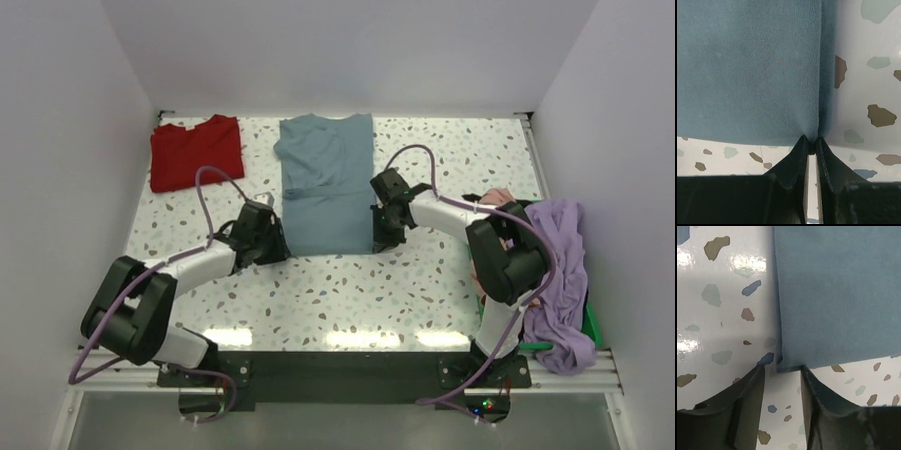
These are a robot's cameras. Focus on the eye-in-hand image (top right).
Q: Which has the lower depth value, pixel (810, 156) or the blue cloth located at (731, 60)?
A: Pixel (810, 156) and the blue cloth located at (731, 60) differ in depth, and the closer of them is the blue cloth located at (731, 60).
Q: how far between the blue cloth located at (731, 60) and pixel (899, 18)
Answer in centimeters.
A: The segment joining the blue cloth located at (731, 60) and pixel (899, 18) has a length of 9.6 centimeters.
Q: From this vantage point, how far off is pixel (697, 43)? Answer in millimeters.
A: Pixel (697, 43) is at a depth of 133 millimeters.
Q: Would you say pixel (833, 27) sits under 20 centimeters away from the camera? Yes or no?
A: Yes
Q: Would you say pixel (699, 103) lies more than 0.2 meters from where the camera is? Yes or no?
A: No
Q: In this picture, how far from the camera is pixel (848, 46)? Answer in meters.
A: Measured from the camera, pixel (848, 46) is 0.106 meters away.
